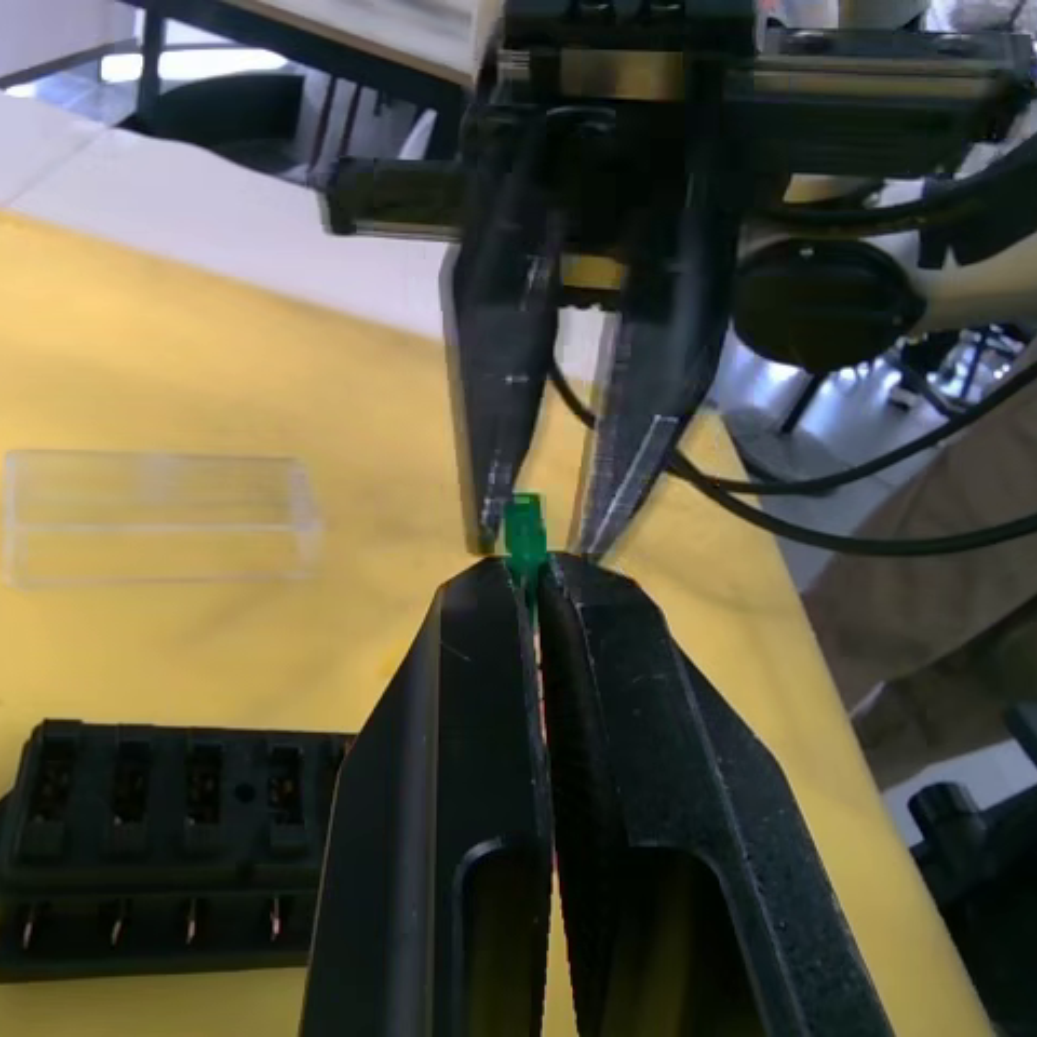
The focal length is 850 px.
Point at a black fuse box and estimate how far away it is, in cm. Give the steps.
Location: (147, 852)
Endpoints: (143, 973), (155, 727)
Apparent size = √((155 - 143)² + (973 - 727)²) = 246 px
Physical size ≈ 4.6 cm
Distance from the camera = focal length · physical size / apparent size = 850 · 4.6 / 246 = 15.9 cm
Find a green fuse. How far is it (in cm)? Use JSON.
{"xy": [526, 541], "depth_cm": 9.9}
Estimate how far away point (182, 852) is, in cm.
15.9
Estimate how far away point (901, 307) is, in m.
0.263
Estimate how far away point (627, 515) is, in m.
0.107
